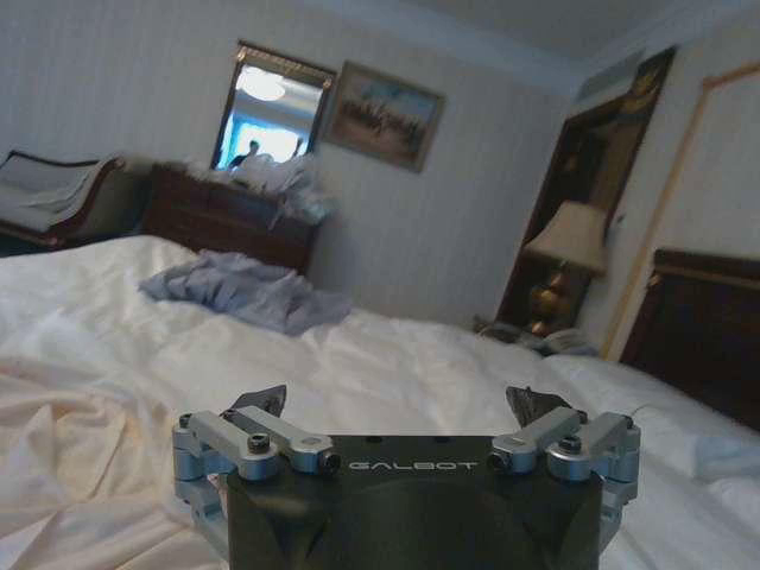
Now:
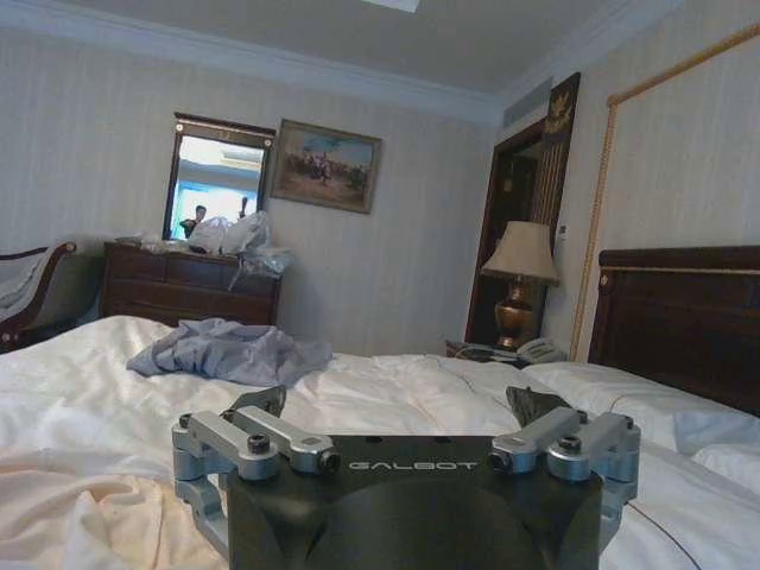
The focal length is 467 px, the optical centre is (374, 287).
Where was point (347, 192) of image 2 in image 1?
[400, 147]
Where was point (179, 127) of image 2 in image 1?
[241, 56]
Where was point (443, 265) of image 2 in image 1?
[487, 237]
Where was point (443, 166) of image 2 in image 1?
[505, 134]
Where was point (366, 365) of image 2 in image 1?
[383, 325]
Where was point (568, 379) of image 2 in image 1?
[591, 377]
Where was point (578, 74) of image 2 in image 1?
[674, 48]
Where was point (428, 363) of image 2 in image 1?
[446, 335]
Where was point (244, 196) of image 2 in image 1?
[299, 137]
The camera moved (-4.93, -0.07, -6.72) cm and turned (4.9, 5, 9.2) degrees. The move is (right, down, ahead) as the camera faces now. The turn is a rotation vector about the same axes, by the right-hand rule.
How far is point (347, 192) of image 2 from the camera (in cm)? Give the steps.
In image 1: (400, 147)
Lens distortion: small
Corrected for the turn = (400, 147) rotated by (-4.9, -5, -9.2) degrees = (340, 190)
Parallax in x = 340 - 347 = -7 px, too small to triangulate
Estimated depth ≈ 374.5 cm
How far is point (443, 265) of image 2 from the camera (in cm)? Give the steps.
In image 1: (487, 237)
Lens distortion: small
Corrected for the turn = (487, 237) rotated by (-4.9, -5, -9.2) degrees = (438, 264)
Parallax in x = 438 - 443 = -5 px, too small to triangulate
Estimated depth ≈ 391.1 cm
